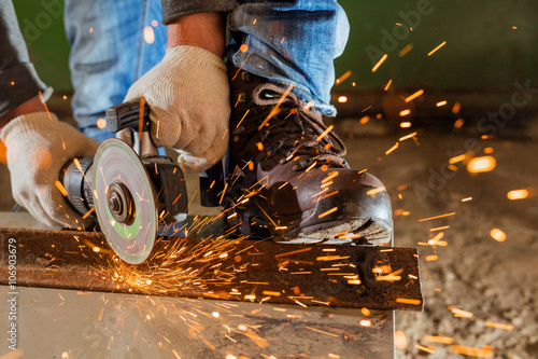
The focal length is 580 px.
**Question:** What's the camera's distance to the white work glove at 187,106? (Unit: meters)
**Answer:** 0.587

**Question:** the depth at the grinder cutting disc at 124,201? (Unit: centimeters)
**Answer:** 55.1

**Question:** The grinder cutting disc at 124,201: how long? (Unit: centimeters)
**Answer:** 12.1

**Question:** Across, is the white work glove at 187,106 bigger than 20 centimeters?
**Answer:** Nope

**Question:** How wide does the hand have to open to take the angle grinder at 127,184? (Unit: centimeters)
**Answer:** 11.1

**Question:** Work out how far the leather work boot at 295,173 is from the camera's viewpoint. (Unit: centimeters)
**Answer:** 57.8

